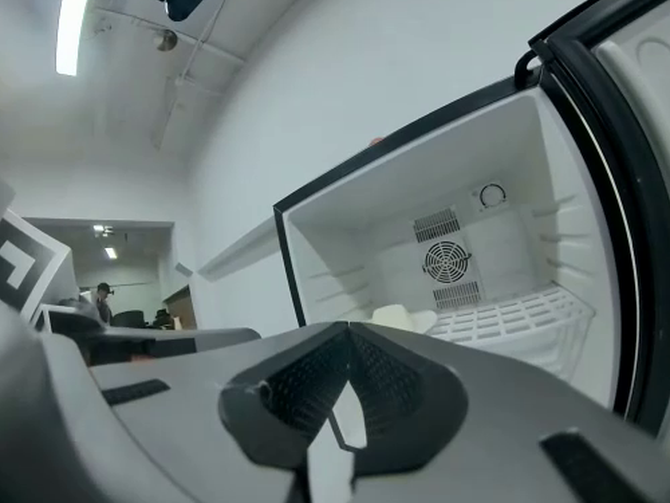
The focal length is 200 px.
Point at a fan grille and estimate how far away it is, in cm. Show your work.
Pixel: (445, 263)
Endpoints: (432, 278), (459, 246)
Span in the image = √((459 − 432)² + (278 − 246)²) = 42 px
True span ≈ 8.0 cm
Depth = focal length × true span ÷ span in the image = 200 × 8.0 ÷ 42 = 38.1 cm
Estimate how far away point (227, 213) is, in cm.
139.7
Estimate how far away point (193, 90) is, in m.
1.491
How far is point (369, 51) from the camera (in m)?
0.705
